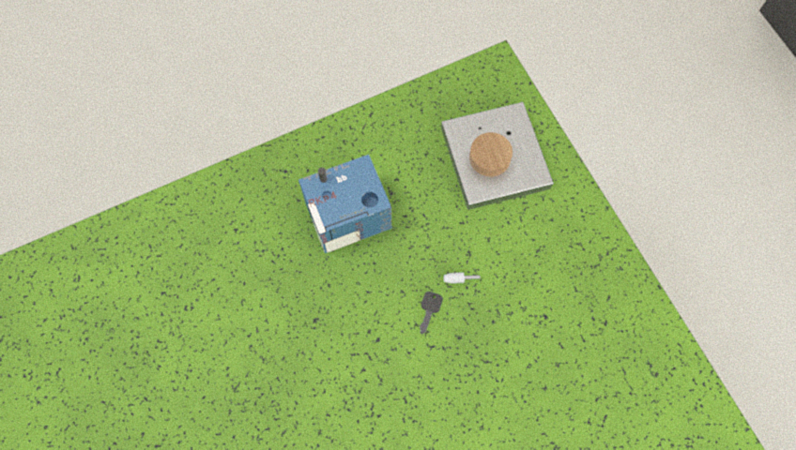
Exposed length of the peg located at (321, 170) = 0.02m
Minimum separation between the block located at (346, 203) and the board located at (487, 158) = 0.09m
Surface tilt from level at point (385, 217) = 90°
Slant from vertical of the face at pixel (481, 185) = 90°
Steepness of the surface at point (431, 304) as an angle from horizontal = 0°
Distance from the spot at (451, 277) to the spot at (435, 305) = 0.04m
